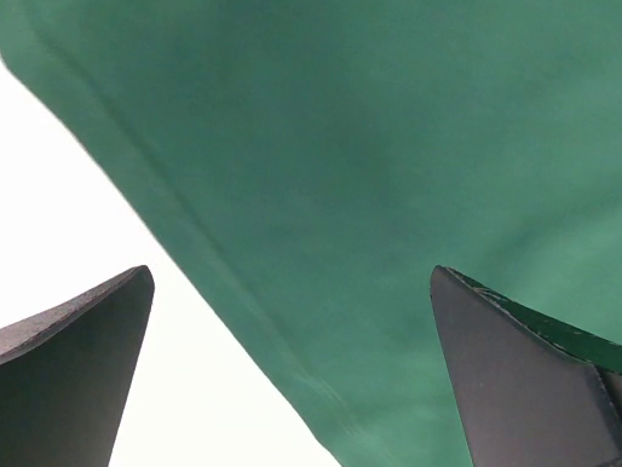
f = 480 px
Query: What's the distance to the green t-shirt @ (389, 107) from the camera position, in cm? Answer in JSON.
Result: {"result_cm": 15.4}
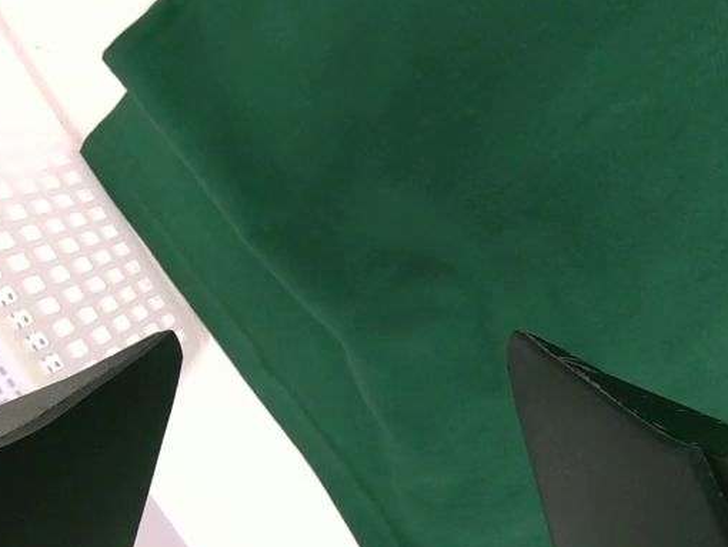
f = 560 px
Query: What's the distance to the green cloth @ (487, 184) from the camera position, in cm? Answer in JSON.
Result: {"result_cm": 19.9}
